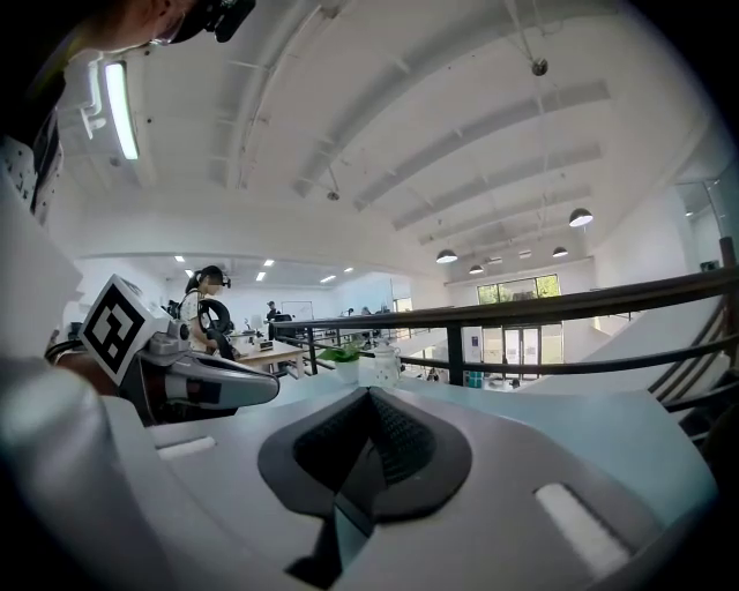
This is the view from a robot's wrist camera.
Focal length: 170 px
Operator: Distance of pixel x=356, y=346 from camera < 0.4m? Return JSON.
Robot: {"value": false}
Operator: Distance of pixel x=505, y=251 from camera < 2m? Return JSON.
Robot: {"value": false}
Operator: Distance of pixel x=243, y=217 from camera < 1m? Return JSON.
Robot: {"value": false}
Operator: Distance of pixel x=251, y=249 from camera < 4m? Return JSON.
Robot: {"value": true}
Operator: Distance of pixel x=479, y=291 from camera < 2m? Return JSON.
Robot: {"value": false}
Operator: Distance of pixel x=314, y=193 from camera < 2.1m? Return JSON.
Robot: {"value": false}
